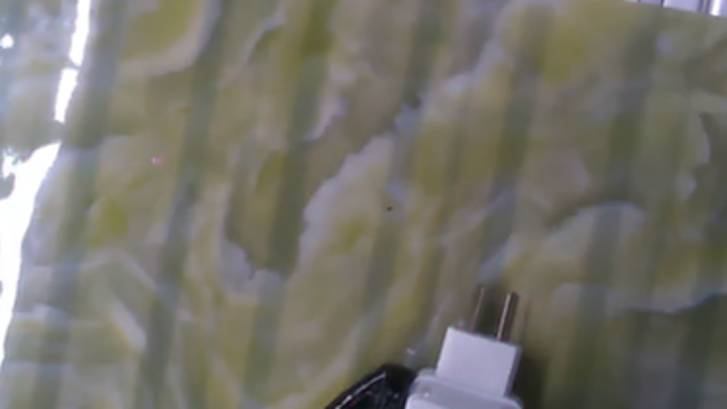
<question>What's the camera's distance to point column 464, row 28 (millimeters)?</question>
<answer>325 mm</answer>
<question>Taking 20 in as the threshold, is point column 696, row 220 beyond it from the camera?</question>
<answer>No</answer>
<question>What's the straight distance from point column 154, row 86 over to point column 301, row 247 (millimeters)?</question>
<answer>83 mm</answer>
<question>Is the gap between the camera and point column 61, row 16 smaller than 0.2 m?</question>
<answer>No</answer>
